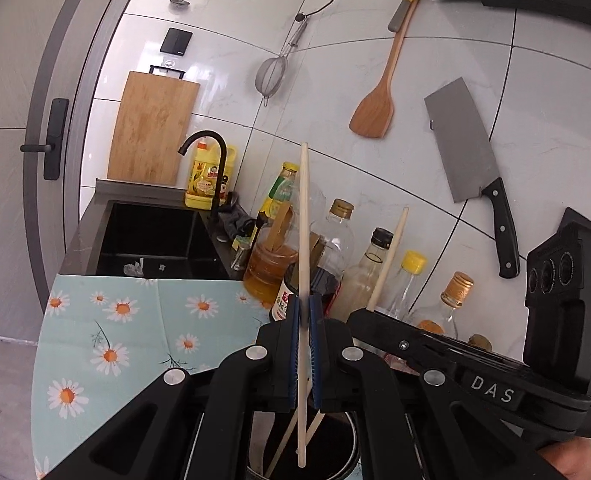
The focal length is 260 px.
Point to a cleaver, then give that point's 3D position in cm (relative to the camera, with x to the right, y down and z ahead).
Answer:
[467,147], at (23.6, -12.7, 29.2)

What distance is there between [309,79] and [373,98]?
0.28m

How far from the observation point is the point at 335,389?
7.0 centimetres

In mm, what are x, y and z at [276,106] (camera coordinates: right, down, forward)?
(-63, -431, 771)

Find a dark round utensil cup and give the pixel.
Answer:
(347, 465)

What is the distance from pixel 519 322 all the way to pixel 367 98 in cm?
46.6

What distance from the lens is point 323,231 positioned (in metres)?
0.42

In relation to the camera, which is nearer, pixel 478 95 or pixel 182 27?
pixel 478 95

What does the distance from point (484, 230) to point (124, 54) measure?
1022mm

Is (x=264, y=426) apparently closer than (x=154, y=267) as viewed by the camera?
Yes

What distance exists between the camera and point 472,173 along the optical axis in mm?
289

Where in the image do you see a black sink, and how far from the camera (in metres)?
[155,241], 0.834 metres

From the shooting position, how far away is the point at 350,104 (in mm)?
503

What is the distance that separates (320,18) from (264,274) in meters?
0.78

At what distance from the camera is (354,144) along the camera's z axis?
0.49m

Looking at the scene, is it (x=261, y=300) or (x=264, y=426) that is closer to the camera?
(x=264, y=426)

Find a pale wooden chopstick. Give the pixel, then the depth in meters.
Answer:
[304,216], 0.134 meters

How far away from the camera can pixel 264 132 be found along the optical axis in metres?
0.83

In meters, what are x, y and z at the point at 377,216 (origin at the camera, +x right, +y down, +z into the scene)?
(0.142, -0.041, 0.440)

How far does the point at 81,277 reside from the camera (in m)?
0.38

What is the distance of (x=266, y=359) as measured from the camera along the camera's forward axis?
0.08 metres

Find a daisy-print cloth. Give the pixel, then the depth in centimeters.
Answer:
[133, 335], 33.8 centimeters
